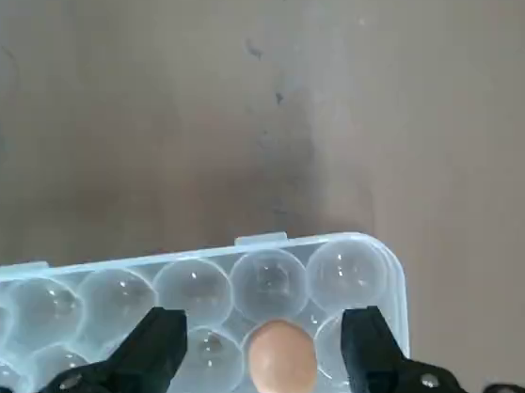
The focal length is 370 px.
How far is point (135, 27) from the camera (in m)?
0.225
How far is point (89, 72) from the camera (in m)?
0.229
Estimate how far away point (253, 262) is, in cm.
22.6
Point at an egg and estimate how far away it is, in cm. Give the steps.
Location: (281, 355)
Edge pixels: (248, 363), (316, 363)
Size in pixels = 316 - 248 = 68 px
Physical size ≈ 4.2 cm
Distance from the camera = focal length · physical size / size in pixels = 370 · 4.2 / 68 = 22.9 cm
